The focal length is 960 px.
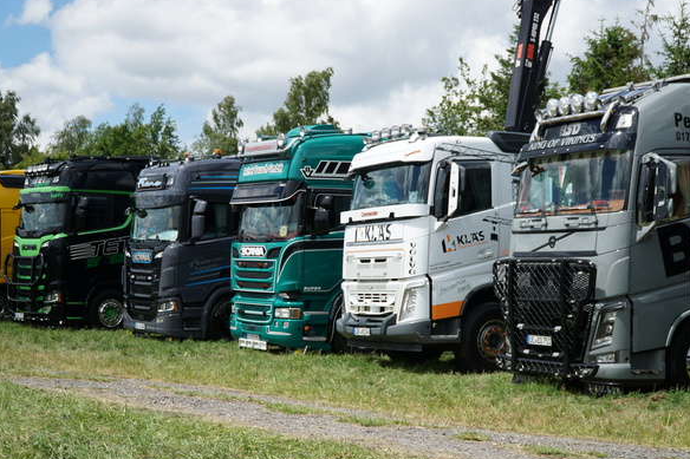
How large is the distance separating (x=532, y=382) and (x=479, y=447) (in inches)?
177

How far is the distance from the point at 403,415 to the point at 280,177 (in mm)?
7252

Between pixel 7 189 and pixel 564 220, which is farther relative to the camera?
pixel 7 189

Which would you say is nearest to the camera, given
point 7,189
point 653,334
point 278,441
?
point 278,441

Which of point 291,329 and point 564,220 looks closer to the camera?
point 564,220

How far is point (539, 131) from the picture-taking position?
1262 centimetres

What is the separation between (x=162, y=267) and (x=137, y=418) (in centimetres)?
1037

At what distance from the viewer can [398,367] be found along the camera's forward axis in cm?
1533

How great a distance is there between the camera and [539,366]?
12.0 metres

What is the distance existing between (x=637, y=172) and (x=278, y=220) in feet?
24.0

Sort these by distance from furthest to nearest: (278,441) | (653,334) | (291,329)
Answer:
(291,329) → (653,334) → (278,441)

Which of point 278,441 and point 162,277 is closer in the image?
point 278,441

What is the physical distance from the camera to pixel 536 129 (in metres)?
12.6

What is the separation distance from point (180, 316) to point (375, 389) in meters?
7.32

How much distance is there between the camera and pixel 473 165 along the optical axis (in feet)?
46.8

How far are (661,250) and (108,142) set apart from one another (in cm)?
4858

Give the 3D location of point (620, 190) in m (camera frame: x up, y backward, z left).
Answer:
(0.46, -11.33, -3.26)

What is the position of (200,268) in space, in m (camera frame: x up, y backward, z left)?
(-0.78, -19.19, 2.89)

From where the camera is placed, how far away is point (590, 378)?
1153cm

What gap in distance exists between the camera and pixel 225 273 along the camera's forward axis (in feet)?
63.8

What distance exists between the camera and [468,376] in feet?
44.8

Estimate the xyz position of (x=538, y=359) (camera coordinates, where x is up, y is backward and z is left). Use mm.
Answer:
(-1631, -12029, -2424)

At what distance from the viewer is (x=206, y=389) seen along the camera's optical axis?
12629 millimetres
